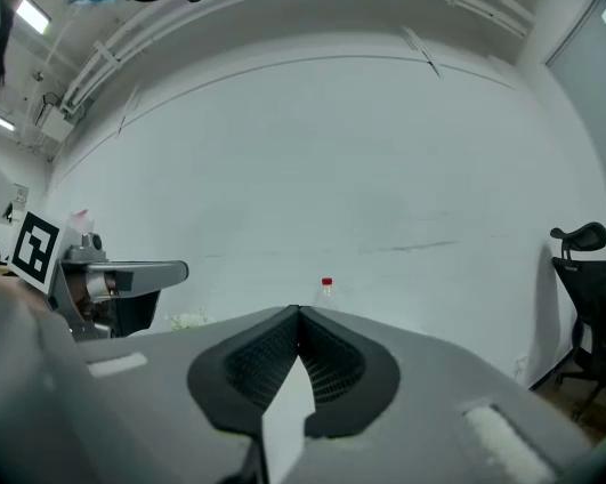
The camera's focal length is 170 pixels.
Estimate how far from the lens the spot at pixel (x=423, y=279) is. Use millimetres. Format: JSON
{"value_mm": 548}
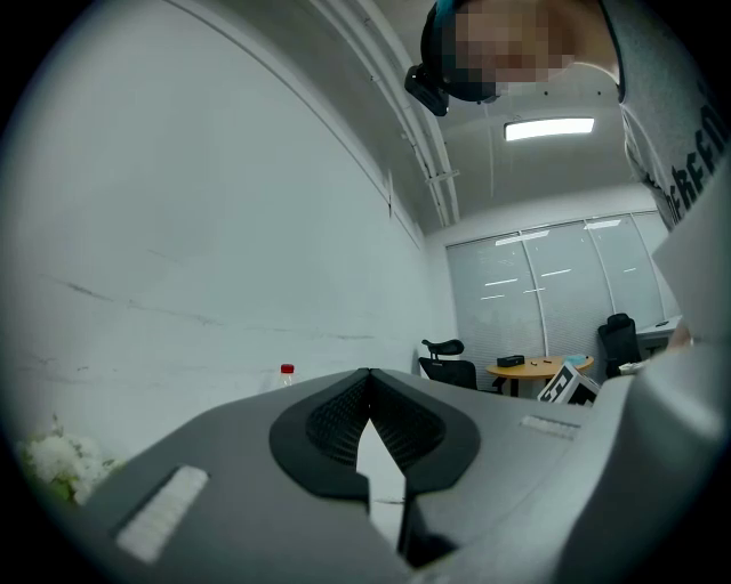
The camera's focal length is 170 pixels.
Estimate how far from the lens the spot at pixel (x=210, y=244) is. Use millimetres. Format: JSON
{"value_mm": 310}
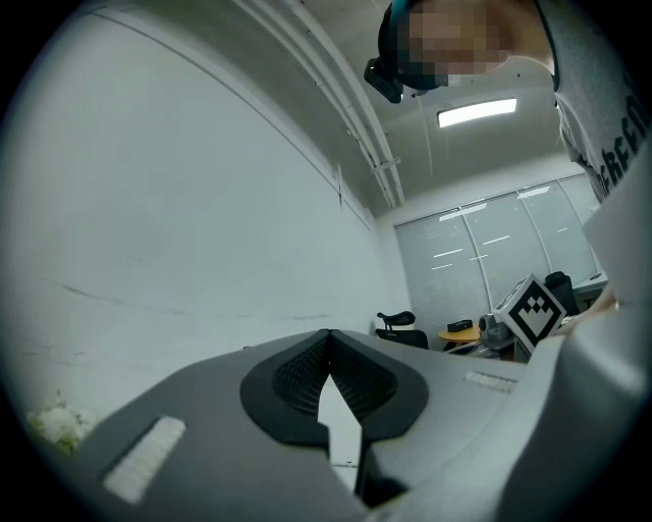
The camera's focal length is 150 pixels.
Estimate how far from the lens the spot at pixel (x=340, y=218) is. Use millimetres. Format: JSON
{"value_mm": 1255}
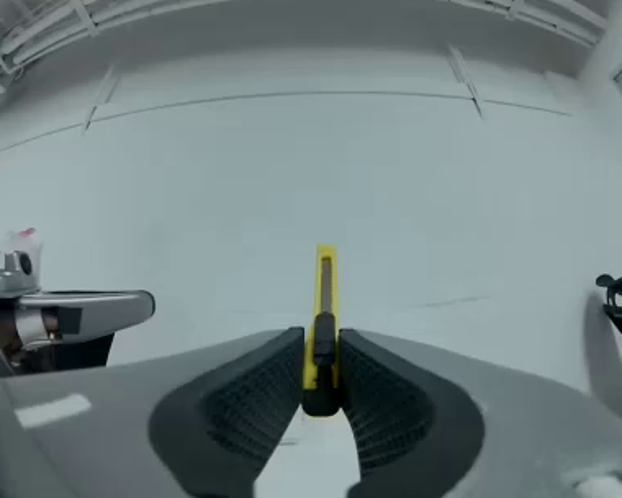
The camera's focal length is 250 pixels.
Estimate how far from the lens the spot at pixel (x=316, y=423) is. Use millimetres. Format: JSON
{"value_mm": 642}
